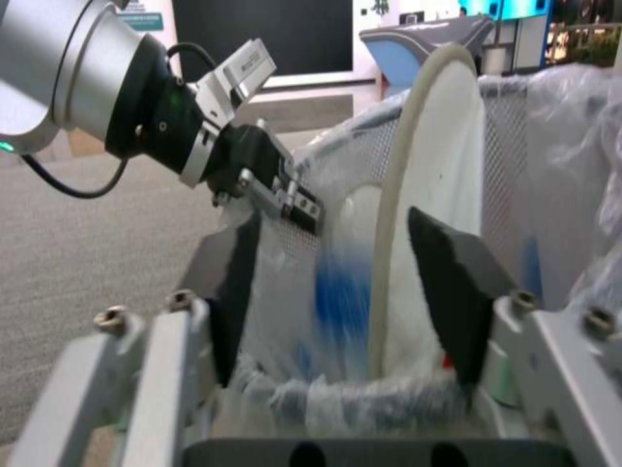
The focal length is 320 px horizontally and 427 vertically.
**distance from camera to pixel (x=122, y=281)? Round it.**
87 cm

**distance from camera to pixel (x=165, y=113)? Round it.**
20 cm

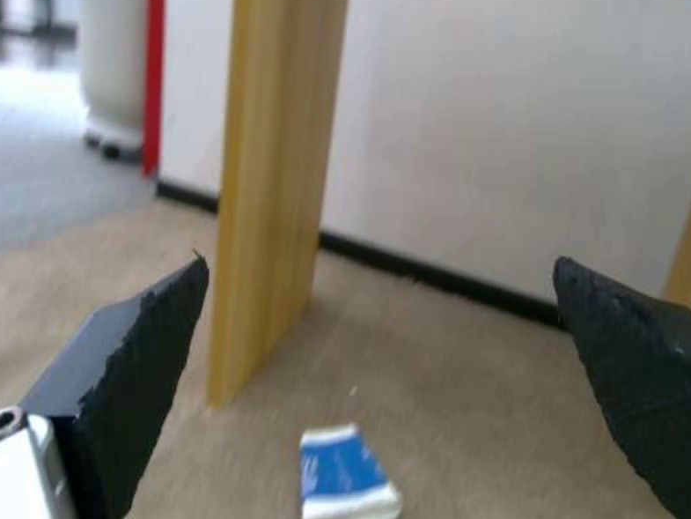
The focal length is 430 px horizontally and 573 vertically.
**distance from camera to pixel (x=474, y=283)? Round it.**
110 cm

**distance from camera to pixel (x=184, y=408)? Round it.**
59 cm

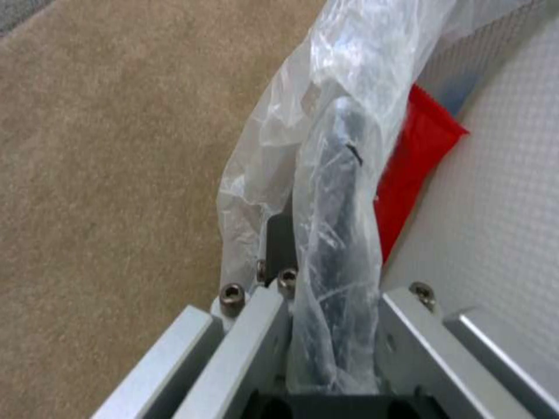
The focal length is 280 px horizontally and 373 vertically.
**distance from camera to pixel (x=269, y=36)? Round it.**
56 cm

**distance from camera to pixel (x=211, y=125)? Round it.**
43 cm

